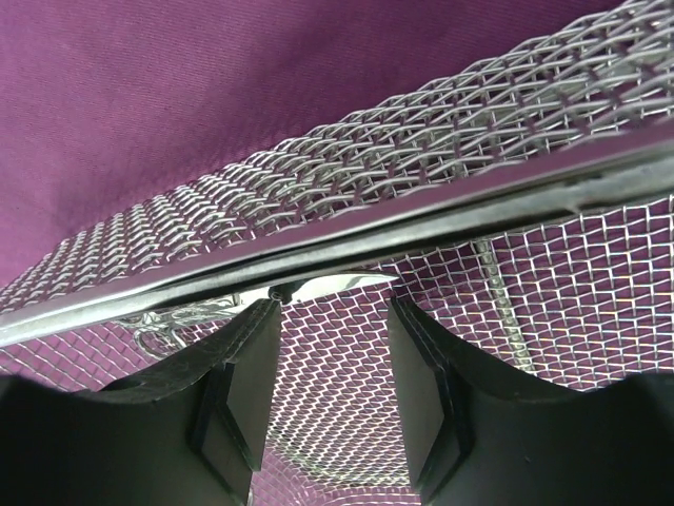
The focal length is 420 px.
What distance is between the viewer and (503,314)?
14.7 centimetres

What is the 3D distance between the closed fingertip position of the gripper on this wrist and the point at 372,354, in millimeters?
40

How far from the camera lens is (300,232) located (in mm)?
72

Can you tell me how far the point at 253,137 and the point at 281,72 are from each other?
0.071 feet

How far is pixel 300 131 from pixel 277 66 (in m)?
0.02

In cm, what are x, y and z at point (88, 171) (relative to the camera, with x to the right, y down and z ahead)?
(-8.3, -2.7, 13.9)

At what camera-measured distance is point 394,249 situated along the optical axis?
0.07 meters

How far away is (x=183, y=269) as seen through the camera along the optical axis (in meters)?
0.08

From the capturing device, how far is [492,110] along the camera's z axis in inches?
3.11

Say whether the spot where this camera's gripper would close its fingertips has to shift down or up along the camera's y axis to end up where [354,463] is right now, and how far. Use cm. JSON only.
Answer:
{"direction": "down", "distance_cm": 10.8}

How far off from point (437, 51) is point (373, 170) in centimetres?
3.8

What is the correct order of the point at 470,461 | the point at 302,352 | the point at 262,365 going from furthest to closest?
the point at 302,352
the point at 262,365
the point at 470,461

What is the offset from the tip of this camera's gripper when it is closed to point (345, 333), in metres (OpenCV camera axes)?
(0.007, 0.014, 0.018)

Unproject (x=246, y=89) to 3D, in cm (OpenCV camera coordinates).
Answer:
(-2.3, -4.3, 11.0)

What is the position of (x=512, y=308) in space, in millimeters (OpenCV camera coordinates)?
(62, 20, 144)

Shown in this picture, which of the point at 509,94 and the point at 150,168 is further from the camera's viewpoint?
the point at 150,168

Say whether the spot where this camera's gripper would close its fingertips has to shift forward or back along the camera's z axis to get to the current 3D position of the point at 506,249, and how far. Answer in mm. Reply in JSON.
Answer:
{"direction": "back", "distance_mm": 22}

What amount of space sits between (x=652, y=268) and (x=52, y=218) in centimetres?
20.9

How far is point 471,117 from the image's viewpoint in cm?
8.1

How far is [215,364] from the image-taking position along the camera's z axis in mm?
85

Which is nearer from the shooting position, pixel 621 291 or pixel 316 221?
pixel 316 221

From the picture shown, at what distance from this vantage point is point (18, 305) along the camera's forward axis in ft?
0.31

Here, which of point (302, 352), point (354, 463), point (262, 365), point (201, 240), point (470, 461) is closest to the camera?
point (470, 461)

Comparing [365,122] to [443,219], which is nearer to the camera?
[443,219]

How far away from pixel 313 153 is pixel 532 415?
78mm

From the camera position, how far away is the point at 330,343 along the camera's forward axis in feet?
0.57
